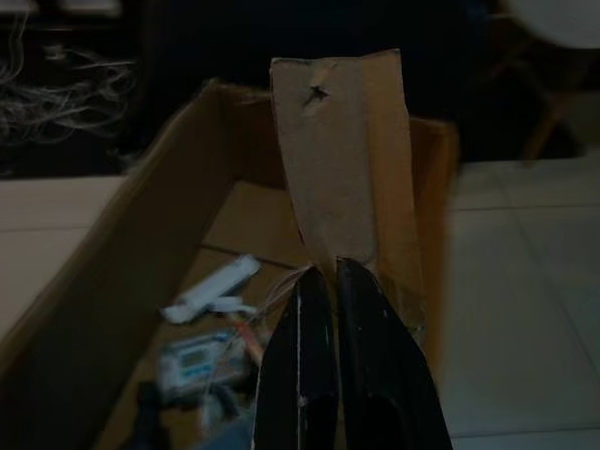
Is the distance from the camera to pixel (551, 25) greater than the distance to pixel (179, 119)? Answer yes or no.
Yes
Which is closer to the camera if you compare pixel (271, 421) and pixel (168, 318)?
pixel (271, 421)
Find which of pixel (336, 154) and pixel (537, 402) lies farther from the camera.
pixel (537, 402)
Tell me the distance from the camera to pixel (238, 385). [m]
0.422
Calculate the distance from pixel (336, 154) to pixel (168, 318). [m]
0.428
